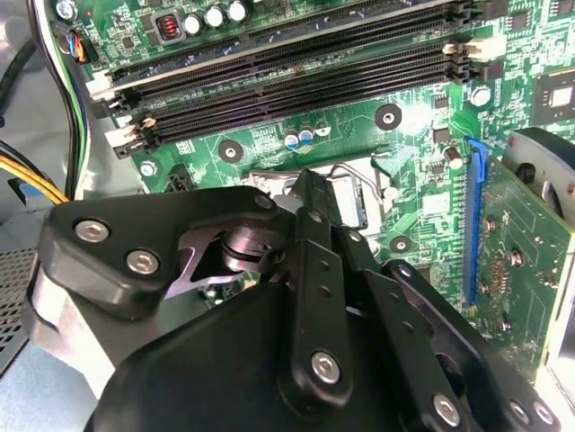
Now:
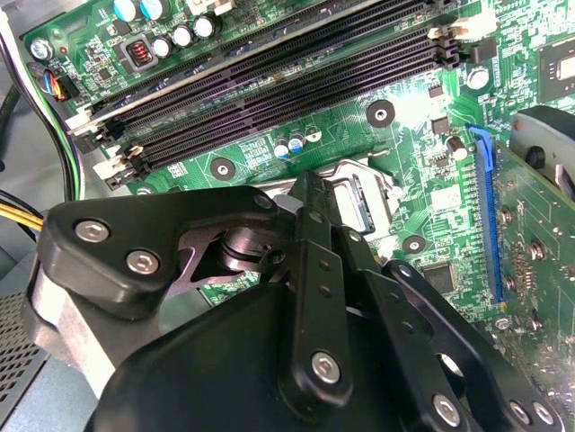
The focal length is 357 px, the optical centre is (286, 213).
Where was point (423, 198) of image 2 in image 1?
[415, 201]
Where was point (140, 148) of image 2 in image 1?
[153, 121]
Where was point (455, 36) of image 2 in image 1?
[468, 54]
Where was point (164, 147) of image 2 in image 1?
[177, 122]
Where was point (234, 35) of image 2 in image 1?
[262, 23]
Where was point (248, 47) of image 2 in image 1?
[280, 36]
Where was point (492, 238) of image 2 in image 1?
[473, 245]
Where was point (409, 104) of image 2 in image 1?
[415, 112]
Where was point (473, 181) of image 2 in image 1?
[462, 190]
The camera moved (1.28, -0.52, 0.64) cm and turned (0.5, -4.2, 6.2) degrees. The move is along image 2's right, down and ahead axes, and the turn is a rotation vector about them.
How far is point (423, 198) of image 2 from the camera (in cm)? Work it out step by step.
In image 1: (415, 201)
Lens distortion: small
With the camera's turn undone = (415, 201) rotated by (-0.5, 4.2, -6.2) degrees = (443, 188)
Disparity in x = 443 − 423 = 20 px
Pixels from centre = 443 − 286 = 157 px
Depth = (focal length × move right − pixels from centre × move ahead) ÷ disparity = (357 × 1.28 − 157 × 0.64) ÷ 20 = (456.96 − 100.48) ÷ 20 = 356.48 ÷ 20 = 17.8 cm
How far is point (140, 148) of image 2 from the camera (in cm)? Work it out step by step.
In image 1: (153, 121)
Lens distortion: small
With the camera's turn undone = (153, 121) rotated by (-0.5, 4.2, -6.2) degrees = (174, 140)
Disparity in x = 174 − 140 = 34 px
Pixels from centre = 174 − 286 = -112 px
Depth = (focal length × move right − pixels from centre × move ahead) ÷ disparity = (357 × 1.28 − (-112) × 0.64) ÷ 34 = (456.96 − (-71.68)) ÷ 34 = 528.64 ÷ 34 = 15.5 cm
